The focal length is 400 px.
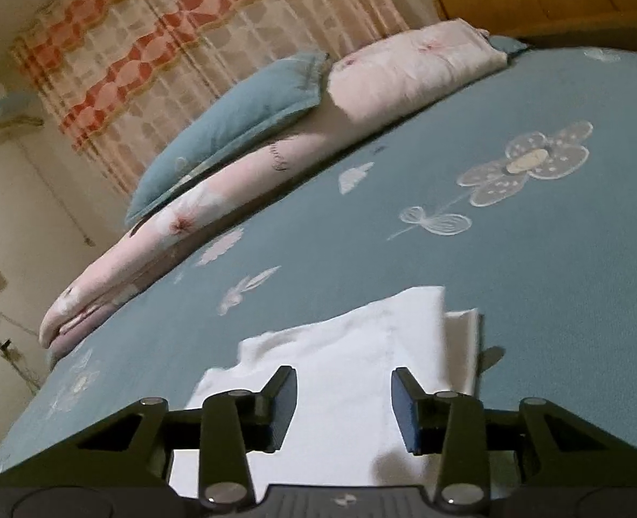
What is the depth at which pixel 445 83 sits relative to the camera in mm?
819

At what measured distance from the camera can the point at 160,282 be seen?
1.084 m

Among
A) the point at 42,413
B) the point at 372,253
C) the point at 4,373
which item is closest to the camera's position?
the point at 372,253

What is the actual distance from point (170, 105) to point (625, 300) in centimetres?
278.8

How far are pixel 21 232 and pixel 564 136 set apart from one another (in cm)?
282.7

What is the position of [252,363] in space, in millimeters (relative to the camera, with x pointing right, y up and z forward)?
(-57, -88, 333)

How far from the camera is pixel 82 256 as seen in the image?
2.529m

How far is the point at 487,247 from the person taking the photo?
0.293m

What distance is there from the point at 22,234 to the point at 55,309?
1220mm

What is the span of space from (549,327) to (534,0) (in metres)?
0.828

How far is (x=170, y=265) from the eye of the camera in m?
1.157

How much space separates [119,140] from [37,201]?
0.747 metres

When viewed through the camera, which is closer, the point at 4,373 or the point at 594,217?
the point at 594,217

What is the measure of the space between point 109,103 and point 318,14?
1556 mm

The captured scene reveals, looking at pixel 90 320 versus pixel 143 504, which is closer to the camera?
pixel 143 504

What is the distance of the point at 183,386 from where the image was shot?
0.438 meters

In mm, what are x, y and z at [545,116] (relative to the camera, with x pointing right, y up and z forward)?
(284, 187, 433)

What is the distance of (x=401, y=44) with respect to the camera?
904 mm

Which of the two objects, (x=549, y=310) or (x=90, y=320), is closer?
(x=549, y=310)

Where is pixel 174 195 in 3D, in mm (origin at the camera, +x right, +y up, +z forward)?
(-408, 183, 1082)

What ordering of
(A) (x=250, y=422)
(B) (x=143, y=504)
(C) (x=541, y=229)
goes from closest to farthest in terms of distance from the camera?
1. (B) (x=143, y=504)
2. (A) (x=250, y=422)
3. (C) (x=541, y=229)

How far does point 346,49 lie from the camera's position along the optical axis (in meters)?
2.250

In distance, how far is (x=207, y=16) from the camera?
2190 millimetres
